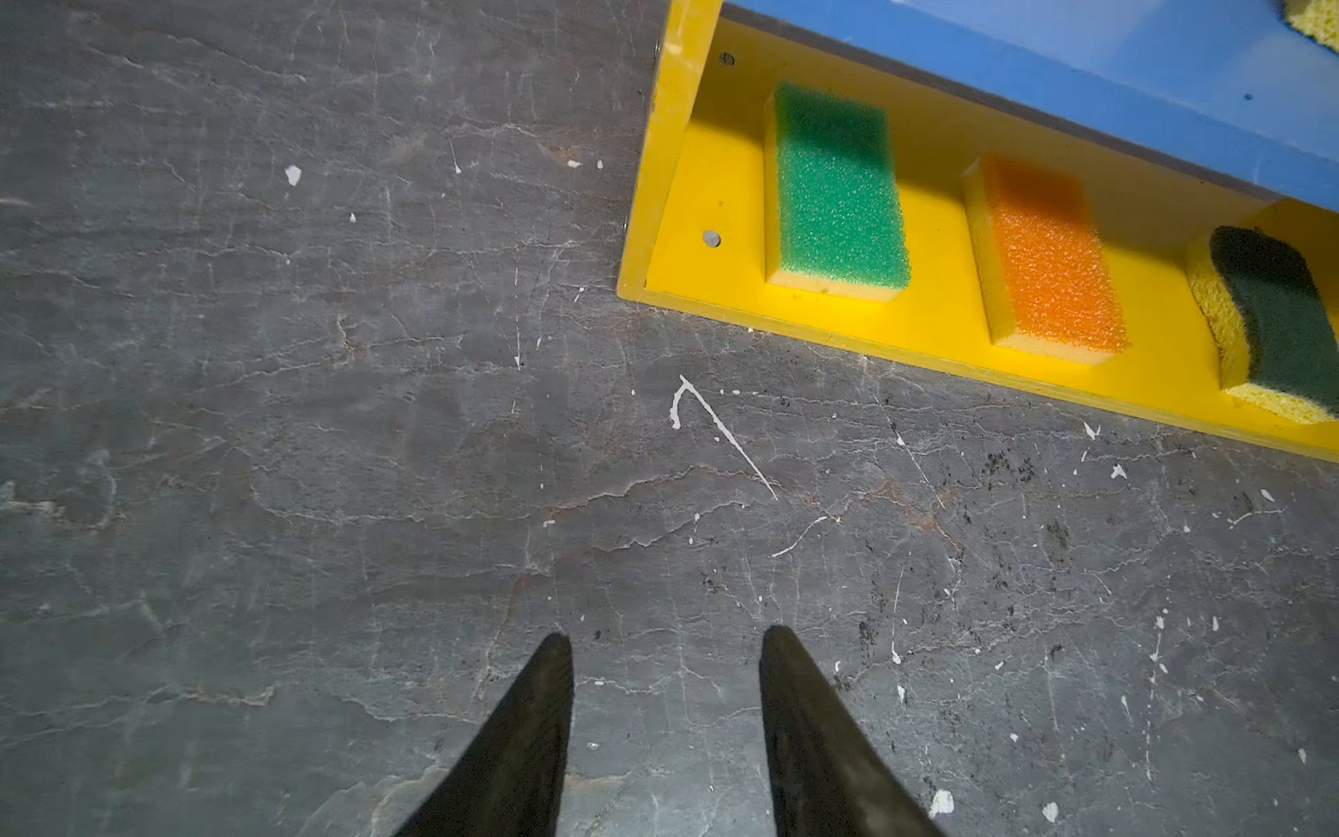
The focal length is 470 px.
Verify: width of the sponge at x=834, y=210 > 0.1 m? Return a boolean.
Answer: False
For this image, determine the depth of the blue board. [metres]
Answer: 0.128 m.
